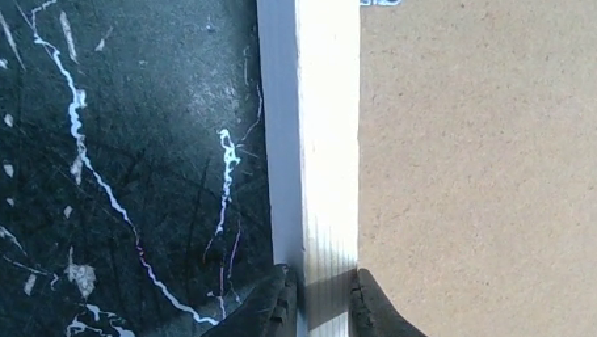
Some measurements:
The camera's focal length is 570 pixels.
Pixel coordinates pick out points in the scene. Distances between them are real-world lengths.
Query: Distance between the spot at pixel (232, 46) and the spot at pixel (576, 258) please
Result: 15.2 cm
Query: How far away does the spot at pixel (171, 148) sit from the point where this was shot?
Result: 13.3 cm
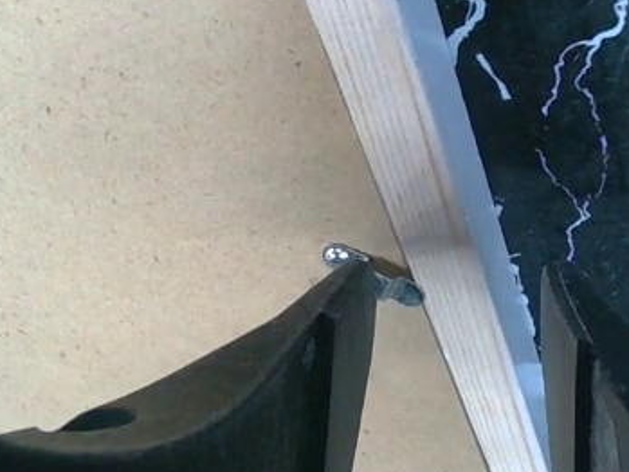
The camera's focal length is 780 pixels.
Query: Distance between the spot at pixel (370, 17) and the spot at pixel (393, 145) please
Result: 2.7 cm
Query: How far away does the spot at pixel (327, 116) sit from the point where this was shot?
Result: 15.7 cm
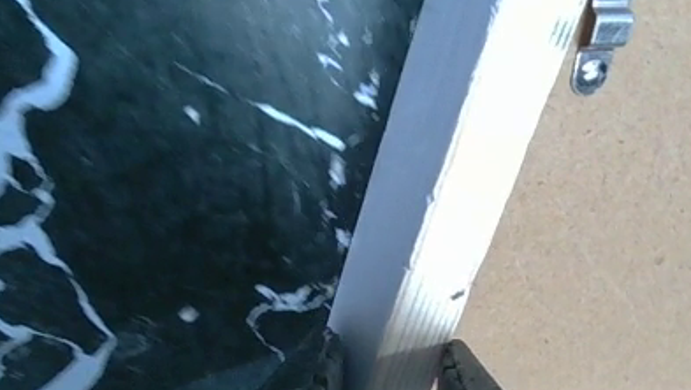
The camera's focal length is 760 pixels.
Query: Distance between the spot at pixel (187, 2) and the spot at pixel (220, 339) please
Result: 6.4 cm
Query: How far away does the spot at pixel (382, 143) sit from the point where this was shot?
Result: 13.5 cm
